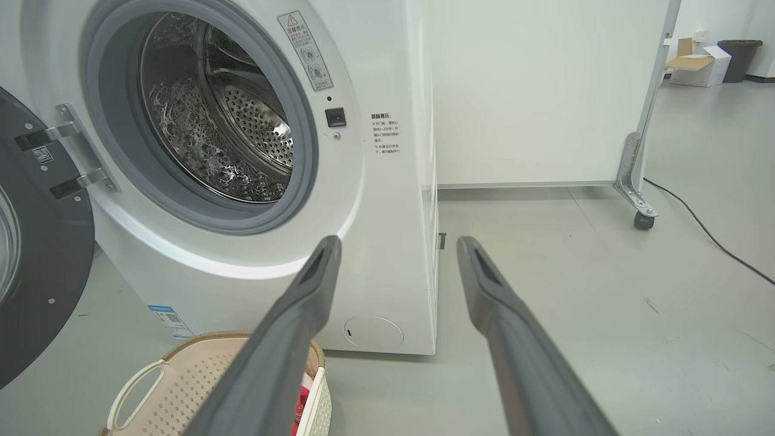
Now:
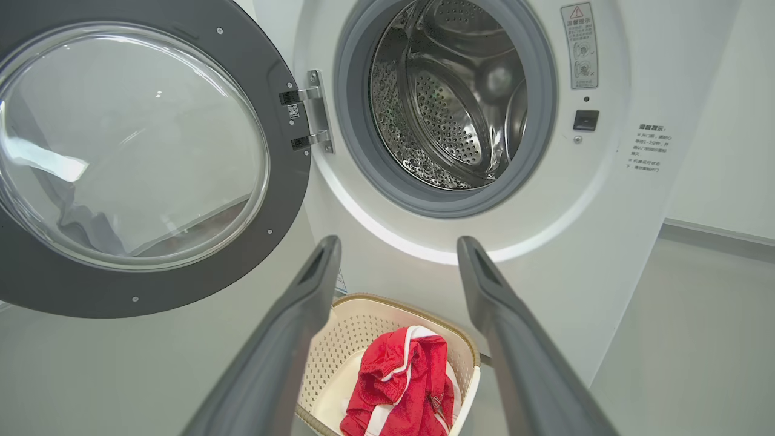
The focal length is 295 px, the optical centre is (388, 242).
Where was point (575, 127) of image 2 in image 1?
[330, 125]
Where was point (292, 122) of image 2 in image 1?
[44, 167]
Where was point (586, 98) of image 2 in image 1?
[328, 98]
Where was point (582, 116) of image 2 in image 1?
[332, 114]
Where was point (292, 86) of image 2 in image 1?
[32, 126]
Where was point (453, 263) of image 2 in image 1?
[285, 273]
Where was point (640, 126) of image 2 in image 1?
[372, 116]
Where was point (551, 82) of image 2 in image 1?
[295, 86]
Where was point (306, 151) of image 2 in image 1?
[77, 196]
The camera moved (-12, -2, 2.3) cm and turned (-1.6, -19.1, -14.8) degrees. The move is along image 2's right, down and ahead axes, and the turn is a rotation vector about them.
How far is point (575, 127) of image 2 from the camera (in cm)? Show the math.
In image 1: (330, 125)
Lens distortion: small
Corrected for the turn = (330, 125) rotated by (1.6, 19.1, 14.8) degrees = (462, 116)
Parallax in x = 462 - 575 = -113 px
Pixels from centre = 462 - 388 = 74 px
Depth = (focal length * move right - pixels from centre * move ahead) / parallax = (295 * (-12) - 74 * 2.3) / (-113) = (-3540 - 170.2) / (-113) = -3710.2 / (-113) = 32.8 cm
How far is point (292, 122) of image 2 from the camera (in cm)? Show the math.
In image 1: (44, 167)
Lens distortion: too large to triangulate
Estimated depth: about 46.7 cm
